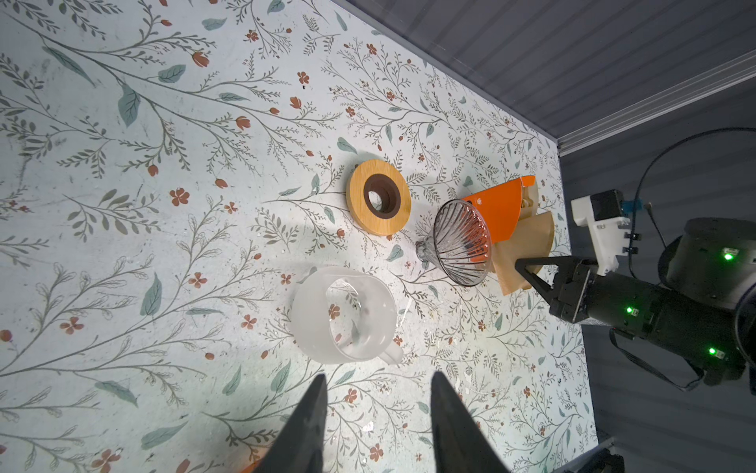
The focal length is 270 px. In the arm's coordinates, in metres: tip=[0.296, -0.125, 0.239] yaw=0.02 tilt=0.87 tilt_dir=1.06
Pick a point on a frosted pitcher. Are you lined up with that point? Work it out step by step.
Frosted pitcher: pixel (343, 315)
Going straight down, the gripper lands at: (264, 338)
Gap right in the picture ≈ 0.091 m
Gap up in the picture ≈ 0.020 m
Picture right, in the arm's axes = (cos(yaw), sin(yaw)) = (cos(0.02), sin(0.02)) = (1.000, 0.020)
Picture up, in the arm's axes = (-sin(yaw), cos(yaw)) = (-0.020, 1.000)
Move = gap right × picture right + gap up × picture up = 0.091 × (1.000, 0.020) + 0.020 × (-0.020, 1.000) = (0.091, 0.022) m
New position = tip + move = (0.296, -0.125) + (0.091, 0.022) = (0.387, -0.103) m
Distance to move = √(0.091² + 0.022²) = 0.094 m
Lined up (within 0.02 m)? 0.094 ≥ 0.02, so no
